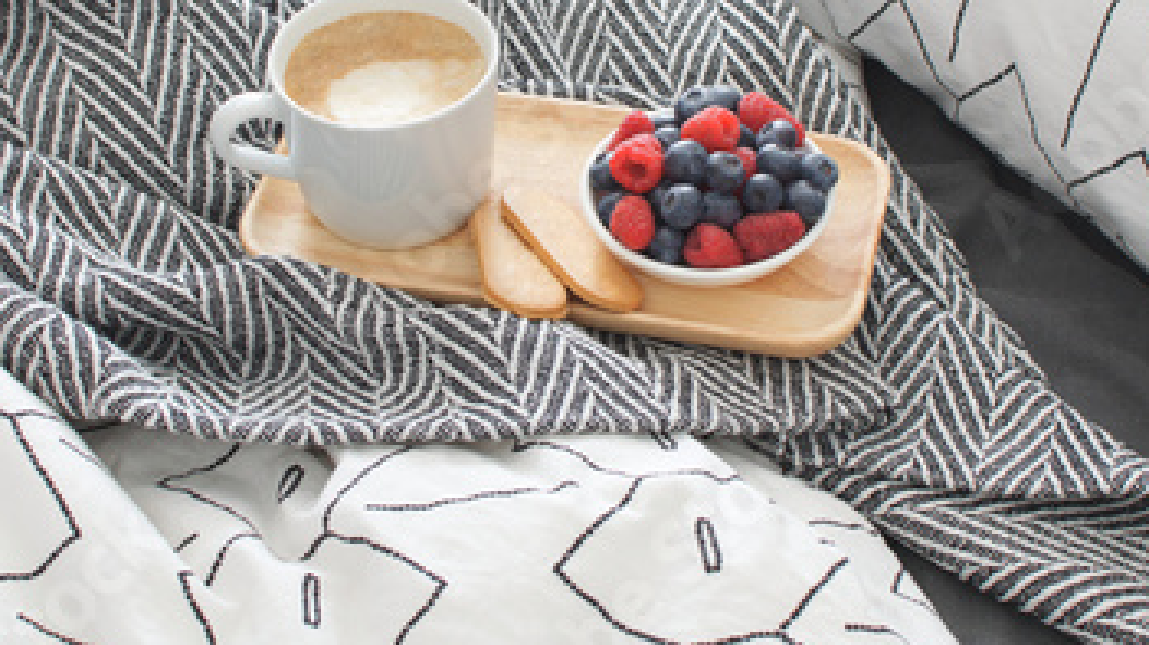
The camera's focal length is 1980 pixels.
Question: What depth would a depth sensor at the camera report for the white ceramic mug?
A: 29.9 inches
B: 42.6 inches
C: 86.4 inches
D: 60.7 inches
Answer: A: 29.9 inches

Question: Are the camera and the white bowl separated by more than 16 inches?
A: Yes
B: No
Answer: A: Yes

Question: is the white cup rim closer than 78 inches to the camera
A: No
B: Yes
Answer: B: Yes

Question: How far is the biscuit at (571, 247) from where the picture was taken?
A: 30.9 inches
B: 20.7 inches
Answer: A: 30.9 inches

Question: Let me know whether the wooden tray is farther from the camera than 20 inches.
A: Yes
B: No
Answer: A: Yes

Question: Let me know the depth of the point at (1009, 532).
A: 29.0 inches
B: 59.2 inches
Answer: A: 29.0 inches

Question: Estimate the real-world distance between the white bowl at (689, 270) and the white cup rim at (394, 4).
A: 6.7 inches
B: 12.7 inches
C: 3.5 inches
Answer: A: 6.7 inches

